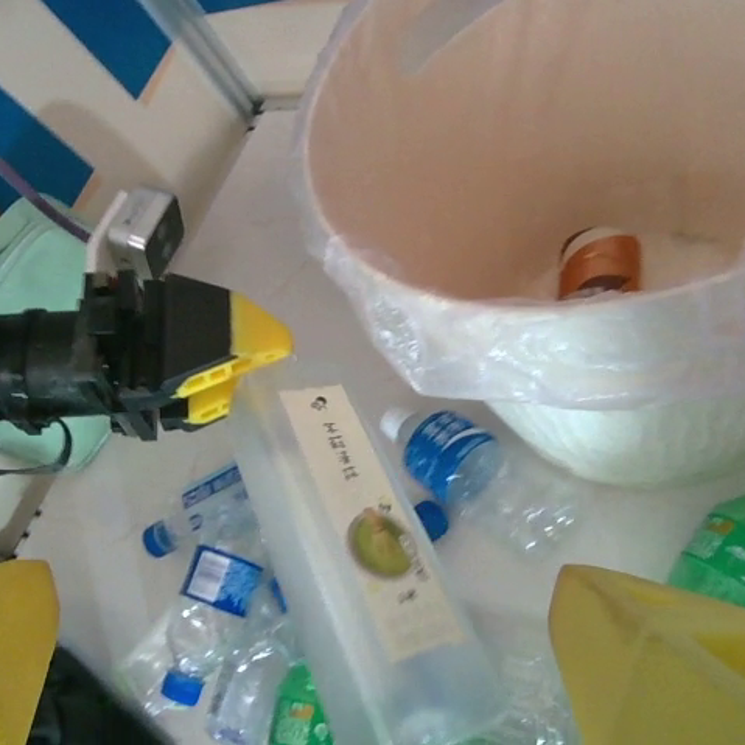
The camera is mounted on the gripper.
If the camera wanted to lean toward the green bottle located at (739,559), which way would it lean, left or right?
A. right B. left
A
Suppose the green bottle located at (739,559) moved straight down the image without any sideways drift. Would it end up in the left half of the frame?
A. no B. yes
A
